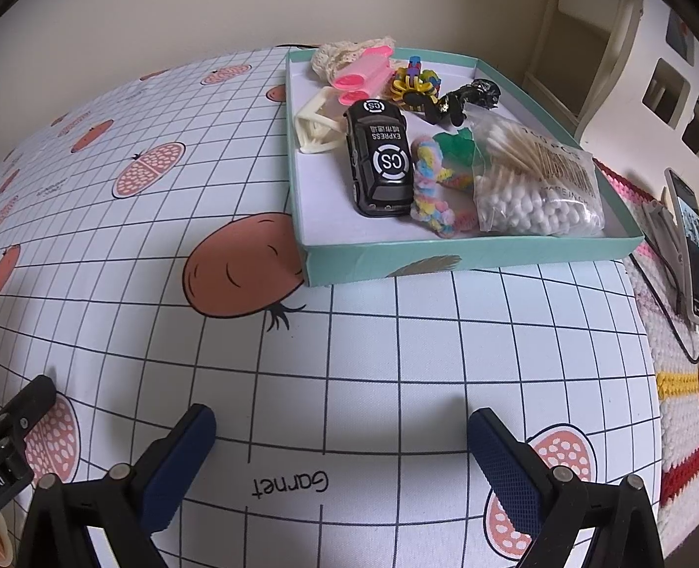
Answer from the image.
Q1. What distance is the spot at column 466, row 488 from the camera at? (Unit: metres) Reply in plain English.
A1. Looking through the camera, the spot at column 466, row 488 is about 0.092 metres away.

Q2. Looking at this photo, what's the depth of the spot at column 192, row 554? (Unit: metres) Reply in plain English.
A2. The distance between the camera and the spot at column 192, row 554 comes out to 0.072 metres.

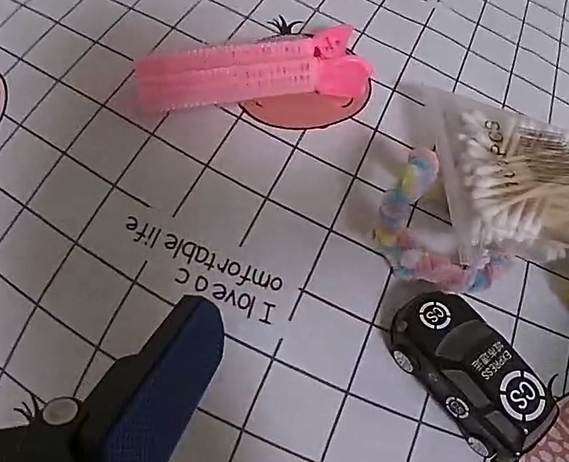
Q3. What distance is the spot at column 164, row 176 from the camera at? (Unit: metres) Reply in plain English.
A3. Looking through the camera, the spot at column 164, row 176 is about 0.210 metres away.

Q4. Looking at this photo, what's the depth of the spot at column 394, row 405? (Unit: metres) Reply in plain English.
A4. The distance between the camera and the spot at column 394, row 405 comes out to 0.181 metres.

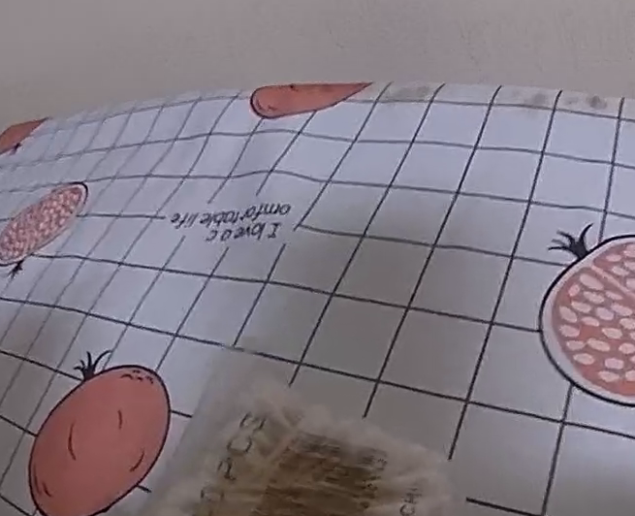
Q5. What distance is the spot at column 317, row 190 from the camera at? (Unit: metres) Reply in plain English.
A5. Looking through the camera, the spot at column 317, row 190 is about 0.254 metres away.

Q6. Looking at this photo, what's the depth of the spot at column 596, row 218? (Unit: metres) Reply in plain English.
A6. The distance between the camera and the spot at column 596, row 218 comes out to 0.197 metres.

